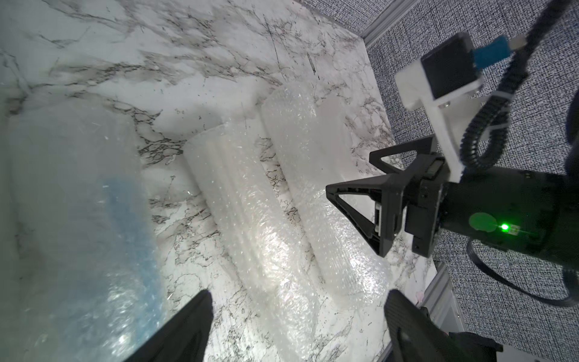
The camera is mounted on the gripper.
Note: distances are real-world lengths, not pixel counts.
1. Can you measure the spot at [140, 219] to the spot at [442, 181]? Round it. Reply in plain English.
The segment joining the spot at [140, 219] and the spot at [442, 181] has a length of 23 cm.
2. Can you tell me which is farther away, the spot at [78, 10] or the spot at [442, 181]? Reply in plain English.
Between the spot at [78, 10] and the spot at [442, 181], the one lying at greater depth is the spot at [78, 10].
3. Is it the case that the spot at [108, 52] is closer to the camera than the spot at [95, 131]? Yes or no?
no
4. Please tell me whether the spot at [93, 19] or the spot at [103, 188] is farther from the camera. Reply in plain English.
In this photo, of the spot at [93, 19] and the spot at [103, 188], the more distant one is the spot at [93, 19].
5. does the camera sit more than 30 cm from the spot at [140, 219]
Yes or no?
no
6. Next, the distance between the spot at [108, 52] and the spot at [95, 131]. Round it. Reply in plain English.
The straight-line distance between the spot at [108, 52] and the spot at [95, 131] is 12 cm.
